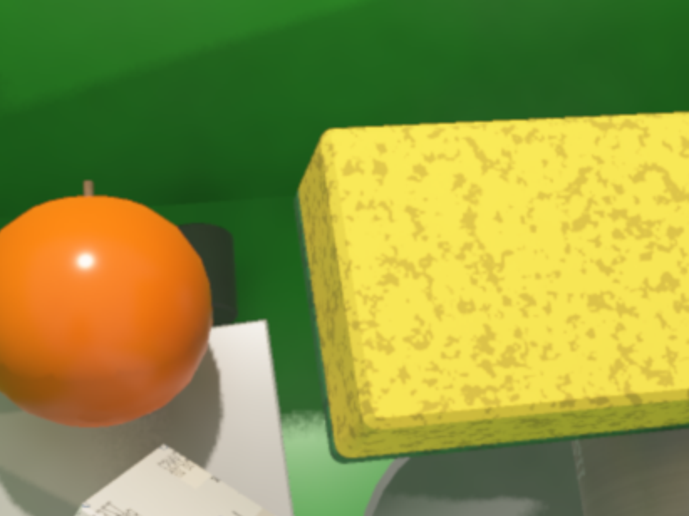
| the sponge located at column 543, row 282 compared to the spot at pixel column 394, row 77, nearer | the sponge located at column 543, row 282 |
| the spot at pixel column 210, row 320 compared to the spot at pixel column 584, row 417, nearer | the spot at pixel column 584, row 417 |
| the spot at pixel column 327, row 334 compared to the spot at pixel column 235, row 397, nearer | the spot at pixel column 327, row 334 |
| the spot at pixel column 69, row 344 compared to the spot at pixel column 396, row 474, nearer | the spot at pixel column 69, row 344 |
| spatial distance the sponge located at column 543, row 282 to the spot at pixel column 327, row 334 | 50 mm |
| 3D dist the spot at pixel column 210, row 320 to the spot at pixel column 69, row 344 | 44 mm |
